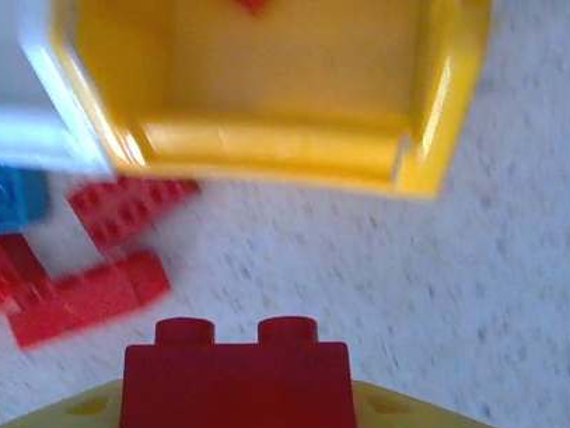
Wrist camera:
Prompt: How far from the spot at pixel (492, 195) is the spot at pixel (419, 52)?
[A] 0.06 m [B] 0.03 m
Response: A

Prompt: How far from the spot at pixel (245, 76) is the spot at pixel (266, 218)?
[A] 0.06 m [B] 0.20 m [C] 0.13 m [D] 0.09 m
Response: A

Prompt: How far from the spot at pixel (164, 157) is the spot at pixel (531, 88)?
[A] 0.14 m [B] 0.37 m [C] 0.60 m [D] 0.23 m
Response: A

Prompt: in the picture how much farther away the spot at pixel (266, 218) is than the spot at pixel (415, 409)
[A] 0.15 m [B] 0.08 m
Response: A

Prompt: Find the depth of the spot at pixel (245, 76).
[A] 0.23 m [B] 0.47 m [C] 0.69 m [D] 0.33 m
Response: A

